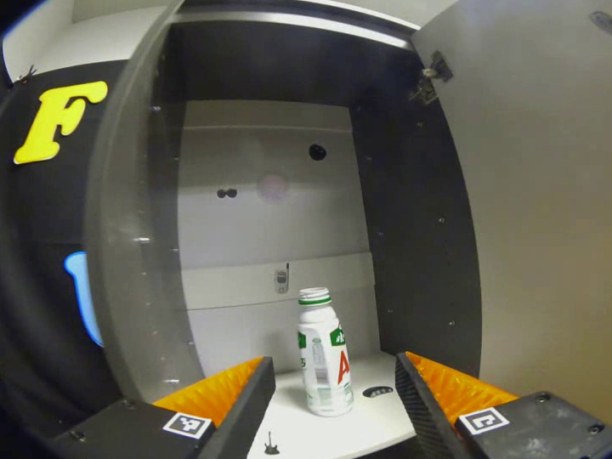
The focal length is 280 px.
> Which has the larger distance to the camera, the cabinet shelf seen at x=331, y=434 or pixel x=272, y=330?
Pixel x=272, y=330.
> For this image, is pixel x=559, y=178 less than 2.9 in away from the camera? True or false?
False.
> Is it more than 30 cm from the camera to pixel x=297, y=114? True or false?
True.
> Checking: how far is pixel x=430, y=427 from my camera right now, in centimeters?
6.9 cm.
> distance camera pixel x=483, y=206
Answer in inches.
It's roughly 10.8 in from the lens.
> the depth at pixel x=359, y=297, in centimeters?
Maybe 54.8 cm.
